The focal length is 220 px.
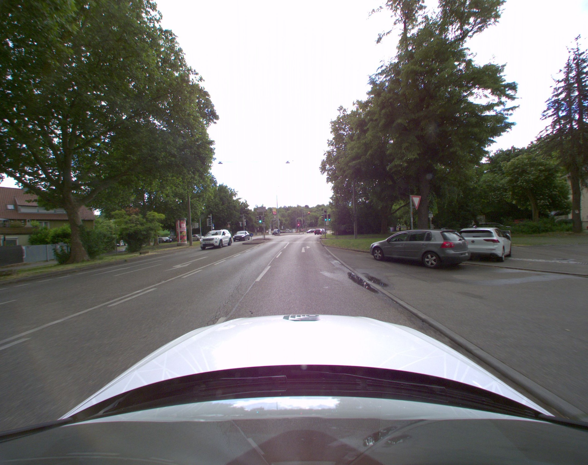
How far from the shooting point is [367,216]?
36882 millimetres

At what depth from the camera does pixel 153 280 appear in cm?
747

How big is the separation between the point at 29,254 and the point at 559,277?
36.4 meters

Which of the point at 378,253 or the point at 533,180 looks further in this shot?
the point at 533,180

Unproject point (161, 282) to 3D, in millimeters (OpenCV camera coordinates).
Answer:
(-4350, 1609, 6998)

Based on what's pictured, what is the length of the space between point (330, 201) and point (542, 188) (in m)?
25.4

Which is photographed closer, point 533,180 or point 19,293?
point 19,293

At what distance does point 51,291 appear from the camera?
6.66 meters

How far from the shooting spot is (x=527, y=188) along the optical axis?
23292mm

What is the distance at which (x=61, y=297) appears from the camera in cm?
567

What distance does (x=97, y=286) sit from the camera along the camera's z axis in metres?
6.79

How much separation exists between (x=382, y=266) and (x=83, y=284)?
35.2 feet

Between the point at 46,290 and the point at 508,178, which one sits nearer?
the point at 46,290

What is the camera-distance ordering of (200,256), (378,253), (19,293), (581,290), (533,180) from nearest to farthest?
(581,290)
(19,293)
(378,253)
(200,256)
(533,180)

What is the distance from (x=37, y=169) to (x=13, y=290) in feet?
43.4

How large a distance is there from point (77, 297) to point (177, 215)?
32.7m

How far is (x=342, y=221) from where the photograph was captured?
39062 mm

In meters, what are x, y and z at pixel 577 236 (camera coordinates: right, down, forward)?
(21.80, 0.41, 17.18)

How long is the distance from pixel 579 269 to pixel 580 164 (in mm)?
20106

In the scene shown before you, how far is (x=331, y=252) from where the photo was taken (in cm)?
1402

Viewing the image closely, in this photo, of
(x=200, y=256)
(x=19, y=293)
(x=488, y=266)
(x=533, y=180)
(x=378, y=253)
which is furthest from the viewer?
(x=533, y=180)

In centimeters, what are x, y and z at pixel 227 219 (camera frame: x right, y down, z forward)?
(-1930, -318, 6015)

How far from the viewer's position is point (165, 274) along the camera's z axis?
8.45m
